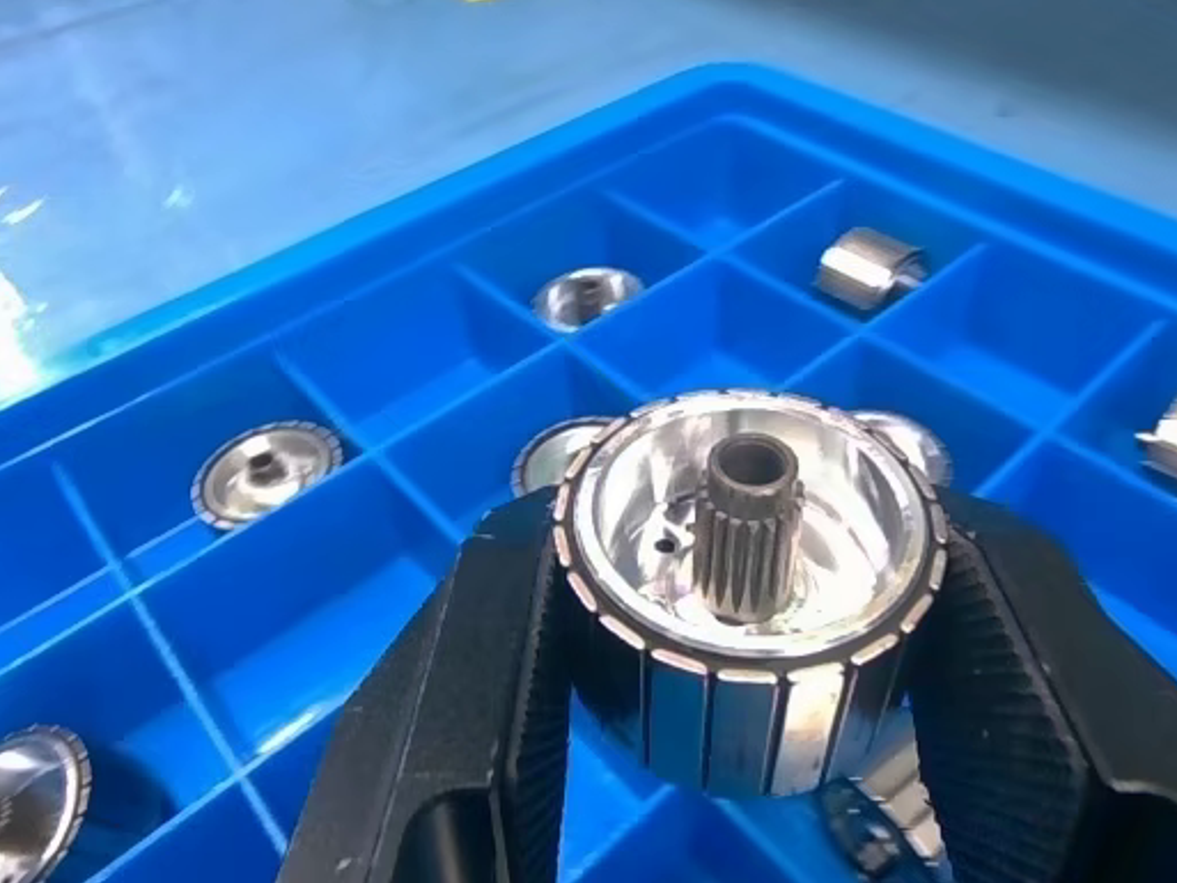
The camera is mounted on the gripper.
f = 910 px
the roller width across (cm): 3.0
